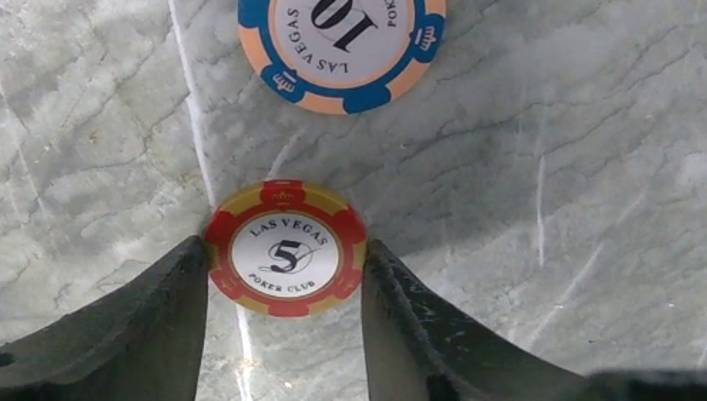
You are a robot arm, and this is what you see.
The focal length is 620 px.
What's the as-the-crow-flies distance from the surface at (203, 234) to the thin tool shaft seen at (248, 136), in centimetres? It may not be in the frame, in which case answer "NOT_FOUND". NOT_FOUND
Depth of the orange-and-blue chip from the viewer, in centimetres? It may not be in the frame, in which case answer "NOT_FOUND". 11.8 centimeters
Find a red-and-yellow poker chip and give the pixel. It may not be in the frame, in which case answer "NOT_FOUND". (285, 247)
